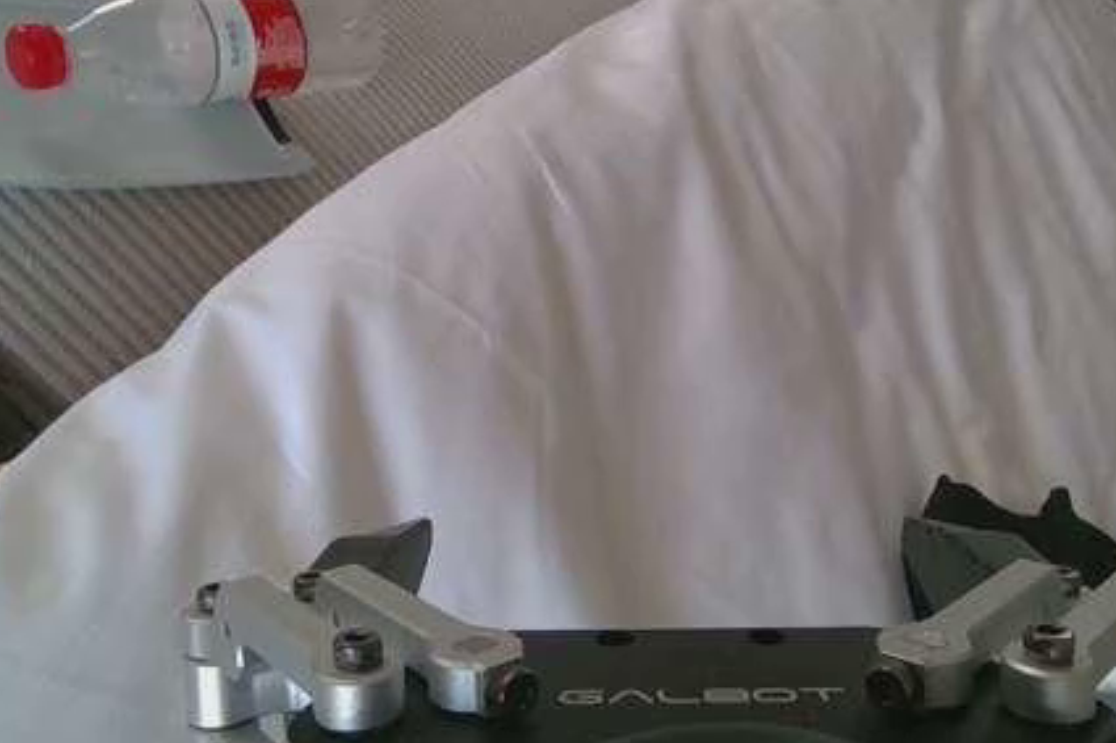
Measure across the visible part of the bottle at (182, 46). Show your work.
Actual size ≈ 20.9 cm
Endpoints: (6, 53), (381, 40)
Apparent size = sqrt((381 - 6)^2 + (53 - 40)^2) = 375 px
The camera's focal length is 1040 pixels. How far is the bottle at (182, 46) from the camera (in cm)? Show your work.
Distance = focal length * actual size / apparent size = 1040 * 20.9 / 375 = 58.0 cm
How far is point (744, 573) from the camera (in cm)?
35.9
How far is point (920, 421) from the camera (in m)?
0.51
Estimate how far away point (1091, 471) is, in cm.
58.3
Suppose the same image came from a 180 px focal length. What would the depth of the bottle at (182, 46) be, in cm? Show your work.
Distance = focal length * actual size / apparent size = 180 * 20.9 / 375 = 10.0 cm
